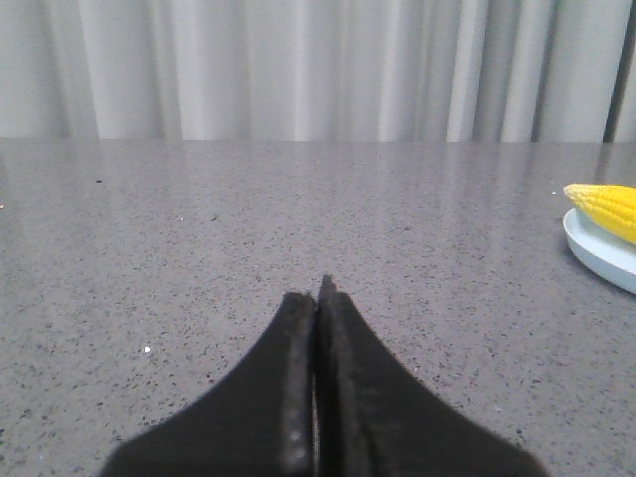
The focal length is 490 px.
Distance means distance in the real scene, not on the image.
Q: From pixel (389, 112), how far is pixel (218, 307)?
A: Around 508 millimetres, point to point.
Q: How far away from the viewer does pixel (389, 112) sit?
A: It's about 747 millimetres away.
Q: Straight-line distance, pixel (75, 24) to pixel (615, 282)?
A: They're about 735 millimetres apart.
